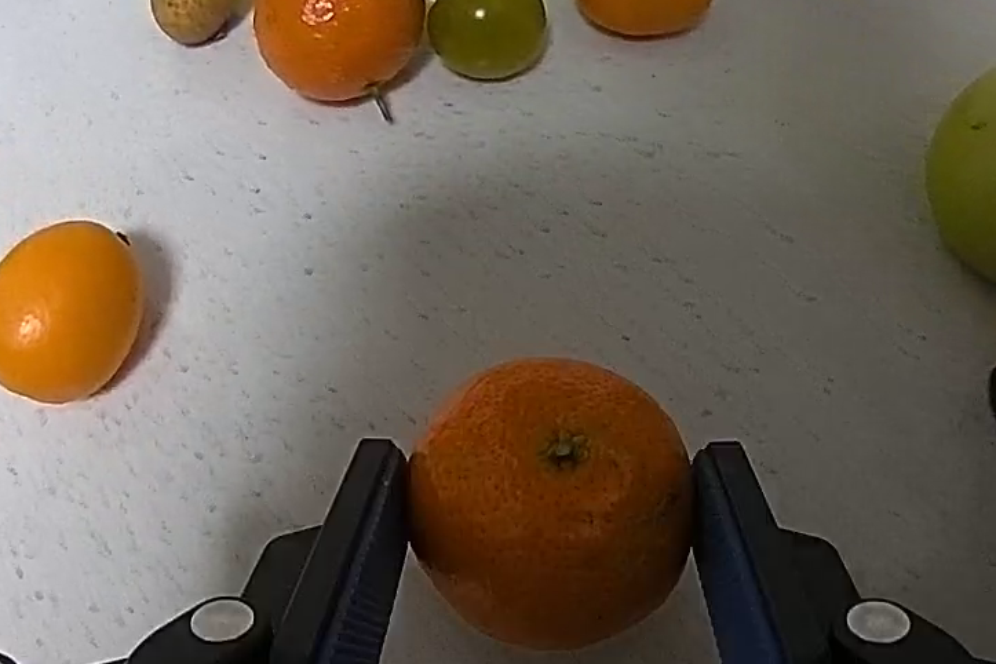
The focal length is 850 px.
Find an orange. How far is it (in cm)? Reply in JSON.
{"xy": [553, 502], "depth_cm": 10.1}
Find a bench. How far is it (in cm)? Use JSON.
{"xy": [697, 210], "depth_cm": 18.6}
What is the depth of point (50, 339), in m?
0.14
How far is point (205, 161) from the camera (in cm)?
19.4
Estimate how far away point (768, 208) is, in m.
0.19
